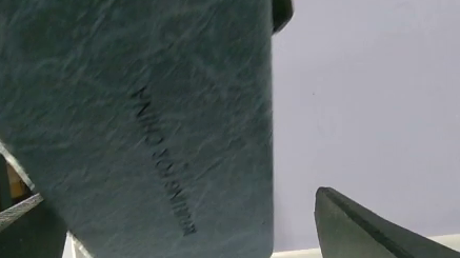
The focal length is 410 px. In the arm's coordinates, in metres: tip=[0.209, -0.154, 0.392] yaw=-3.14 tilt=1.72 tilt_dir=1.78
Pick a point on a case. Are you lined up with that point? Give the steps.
Case: pixel (113, 66)
Going straight down, the gripper lands at: (270, 178)
Offset right in the picture: about -0.068 m
Offset up in the picture: about -0.003 m
Picture right, in the arm's axes = (cos(yaw), sin(yaw)) = (cos(-3.14), sin(-3.14)) = (-1.000, -0.002)
Picture up, in the arm's axes = (-sin(yaw), cos(yaw)) = (0.002, -1.000)
Move = offset right * picture right + offset up * picture up = -0.068 * (-1.000, -0.002) + (-0.003) * (0.002, -1.000) = (0.068, 0.003) m
Target = tip + move = (0.209, -0.154) + (0.068, 0.003) = (0.277, -0.151) m
Length of the move = sqrt(0.068^2 + 0.003^2) = 0.068 m
Lined up (within 0.02 m)? 0.068 >= 0.02, so no
